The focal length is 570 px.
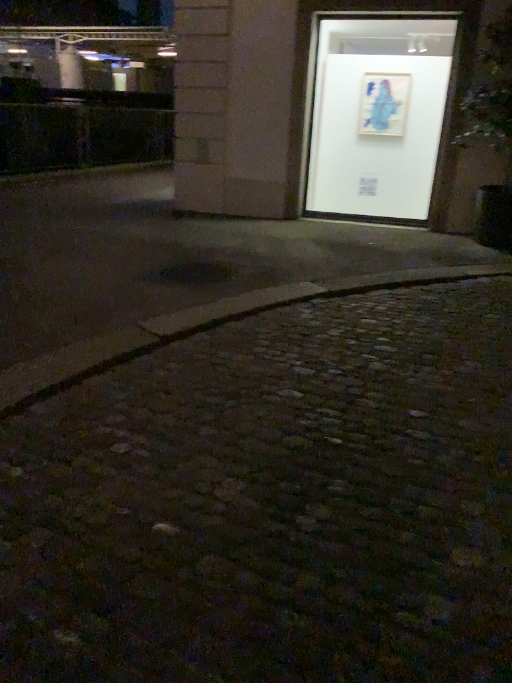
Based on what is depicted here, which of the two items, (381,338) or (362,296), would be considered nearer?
(381,338)

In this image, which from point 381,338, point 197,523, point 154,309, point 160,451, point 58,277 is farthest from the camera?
point 58,277

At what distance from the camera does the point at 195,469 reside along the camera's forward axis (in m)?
2.25

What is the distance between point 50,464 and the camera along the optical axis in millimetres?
2283

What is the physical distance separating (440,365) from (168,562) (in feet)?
6.46

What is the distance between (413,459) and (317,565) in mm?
741

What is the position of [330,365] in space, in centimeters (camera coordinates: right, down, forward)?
(42, 18, 316)

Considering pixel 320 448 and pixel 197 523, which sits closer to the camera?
pixel 197 523

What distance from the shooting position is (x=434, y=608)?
161 centimetres

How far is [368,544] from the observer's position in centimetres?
185

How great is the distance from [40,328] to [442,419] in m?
2.37

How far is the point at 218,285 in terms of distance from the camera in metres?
4.43

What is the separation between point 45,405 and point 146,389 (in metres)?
0.49

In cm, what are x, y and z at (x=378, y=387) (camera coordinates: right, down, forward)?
(64, 27, 292)

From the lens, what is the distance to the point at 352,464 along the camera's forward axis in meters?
2.28

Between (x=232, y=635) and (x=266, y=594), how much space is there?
164mm

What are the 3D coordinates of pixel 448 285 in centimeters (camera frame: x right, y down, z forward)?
(157, -40, 461)

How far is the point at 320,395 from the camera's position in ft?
9.32

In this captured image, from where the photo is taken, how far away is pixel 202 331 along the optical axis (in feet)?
12.0

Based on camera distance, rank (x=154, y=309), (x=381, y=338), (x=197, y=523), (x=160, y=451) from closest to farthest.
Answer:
(x=197, y=523), (x=160, y=451), (x=381, y=338), (x=154, y=309)

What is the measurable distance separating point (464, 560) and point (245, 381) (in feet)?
4.82

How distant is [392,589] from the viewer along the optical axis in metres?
1.67

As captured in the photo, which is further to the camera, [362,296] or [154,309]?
[362,296]
